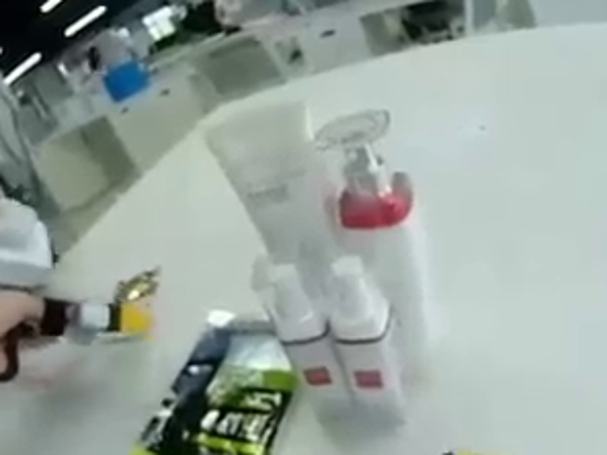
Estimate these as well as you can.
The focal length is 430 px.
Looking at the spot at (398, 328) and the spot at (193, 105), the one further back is the spot at (193, 105).
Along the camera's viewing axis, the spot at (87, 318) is 0.33 m out.
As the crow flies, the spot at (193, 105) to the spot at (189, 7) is 2.53 m.
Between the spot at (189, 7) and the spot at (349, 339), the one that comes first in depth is the spot at (349, 339).
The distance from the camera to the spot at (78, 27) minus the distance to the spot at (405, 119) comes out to 3.45 m.
